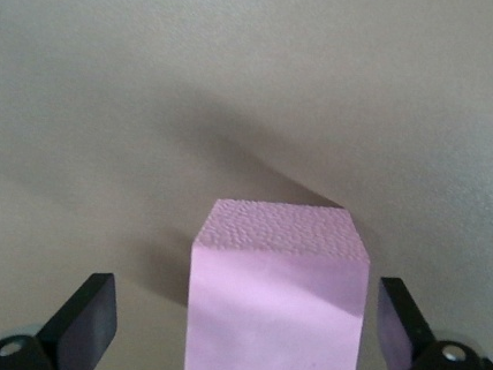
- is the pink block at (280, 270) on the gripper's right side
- Yes.
